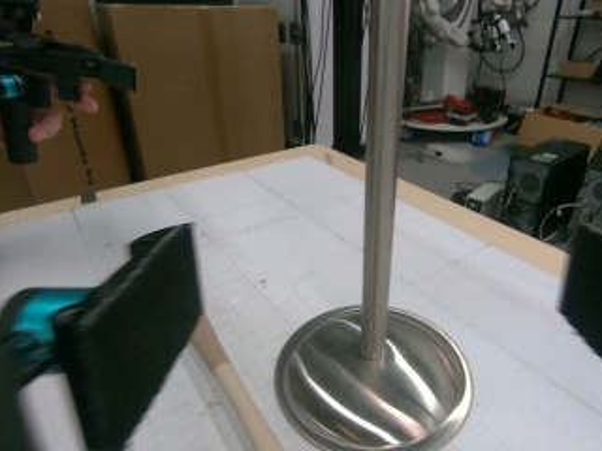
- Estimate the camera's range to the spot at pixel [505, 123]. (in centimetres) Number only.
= 293
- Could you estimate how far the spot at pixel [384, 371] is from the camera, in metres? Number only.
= 0.30
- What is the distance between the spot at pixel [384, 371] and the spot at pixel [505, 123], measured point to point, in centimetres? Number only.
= 314
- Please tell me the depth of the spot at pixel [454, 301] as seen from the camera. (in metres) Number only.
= 0.38
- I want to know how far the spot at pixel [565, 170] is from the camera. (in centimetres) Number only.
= 155
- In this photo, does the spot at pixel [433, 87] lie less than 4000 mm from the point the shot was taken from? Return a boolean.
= True
